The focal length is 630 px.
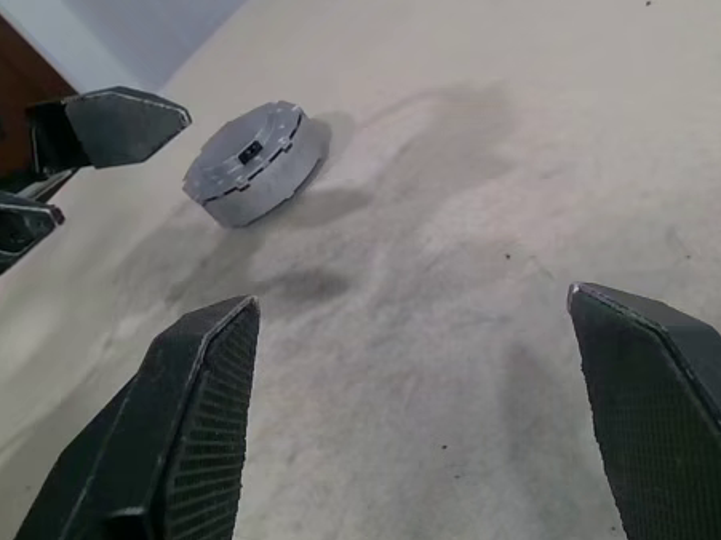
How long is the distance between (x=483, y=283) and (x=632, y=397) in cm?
16.1

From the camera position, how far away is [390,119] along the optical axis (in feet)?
1.208

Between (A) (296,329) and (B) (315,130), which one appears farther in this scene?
(B) (315,130)

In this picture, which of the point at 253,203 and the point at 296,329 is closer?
the point at 296,329

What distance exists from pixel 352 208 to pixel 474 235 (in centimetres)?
8.3

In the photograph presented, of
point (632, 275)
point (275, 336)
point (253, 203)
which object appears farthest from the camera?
point (253, 203)

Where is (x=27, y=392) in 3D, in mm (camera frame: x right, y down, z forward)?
(-211, 78, 398)

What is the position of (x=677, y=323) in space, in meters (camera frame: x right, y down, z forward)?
(0.039, 0.007, 0.078)

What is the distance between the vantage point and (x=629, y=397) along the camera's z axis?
0.270 feet

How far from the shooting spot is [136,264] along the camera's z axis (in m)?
0.431

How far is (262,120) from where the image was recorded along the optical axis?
376 mm

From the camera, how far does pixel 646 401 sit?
7.7 centimetres

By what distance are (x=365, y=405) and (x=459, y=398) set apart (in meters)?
0.039

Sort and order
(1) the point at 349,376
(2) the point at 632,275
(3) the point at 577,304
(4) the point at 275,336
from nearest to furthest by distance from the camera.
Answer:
(3) the point at 577,304 < (2) the point at 632,275 < (1) the point at 349,376 < (4) the point at 275,336

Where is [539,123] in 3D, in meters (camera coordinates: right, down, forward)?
(0.083, -0.068, 0.288)

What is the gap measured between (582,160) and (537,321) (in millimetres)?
80

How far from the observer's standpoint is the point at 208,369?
7.5cm

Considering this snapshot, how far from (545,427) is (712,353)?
0.398 feet

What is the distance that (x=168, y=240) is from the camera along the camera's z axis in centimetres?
42.6

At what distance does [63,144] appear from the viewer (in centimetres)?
23.2

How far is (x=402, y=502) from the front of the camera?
0.198m

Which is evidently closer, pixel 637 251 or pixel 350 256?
pixel 637 251

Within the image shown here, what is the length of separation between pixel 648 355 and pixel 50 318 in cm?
45.6
